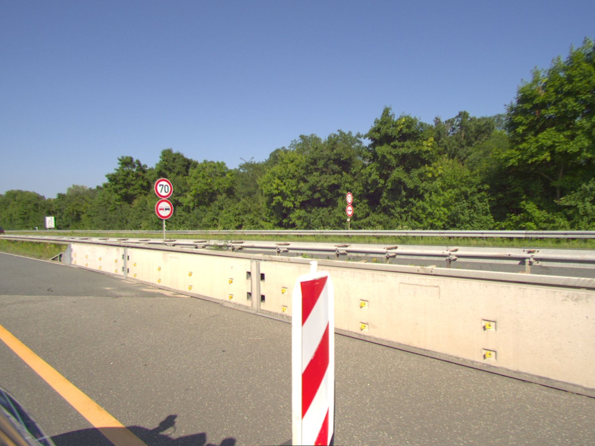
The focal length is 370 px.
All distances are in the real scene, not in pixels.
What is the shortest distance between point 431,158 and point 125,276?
784 inches

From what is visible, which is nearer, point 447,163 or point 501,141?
point 447,163

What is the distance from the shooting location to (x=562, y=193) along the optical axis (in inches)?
748

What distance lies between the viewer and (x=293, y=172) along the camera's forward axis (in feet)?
106

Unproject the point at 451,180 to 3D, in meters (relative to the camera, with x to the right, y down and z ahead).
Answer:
(9.68, -2.62, 23.03)

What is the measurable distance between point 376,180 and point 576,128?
11.1m

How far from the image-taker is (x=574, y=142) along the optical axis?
19.5m

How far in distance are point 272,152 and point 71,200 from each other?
3724 cm

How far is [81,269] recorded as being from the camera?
13.4 metres

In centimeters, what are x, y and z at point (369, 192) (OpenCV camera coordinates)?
(532, -218, 2711)

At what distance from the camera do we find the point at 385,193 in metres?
28.4

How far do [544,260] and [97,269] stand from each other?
12111 mm

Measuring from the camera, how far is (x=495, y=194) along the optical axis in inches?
863

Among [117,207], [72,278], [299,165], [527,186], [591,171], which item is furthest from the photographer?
[117,207]

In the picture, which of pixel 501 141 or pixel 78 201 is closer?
pixel 501 141

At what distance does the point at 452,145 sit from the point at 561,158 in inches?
1045

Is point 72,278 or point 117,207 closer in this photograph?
point 72,278

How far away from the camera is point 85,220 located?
63.1 m

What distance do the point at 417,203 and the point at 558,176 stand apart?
7.44m

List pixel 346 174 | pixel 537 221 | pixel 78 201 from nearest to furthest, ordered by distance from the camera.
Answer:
pixel 537 221 < pixel 346 174 < pixel 78 201

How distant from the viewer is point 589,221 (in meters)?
17.6

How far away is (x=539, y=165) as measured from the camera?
19.8m

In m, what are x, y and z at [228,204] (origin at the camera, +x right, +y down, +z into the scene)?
(-7.16, -1.81, 38.49)
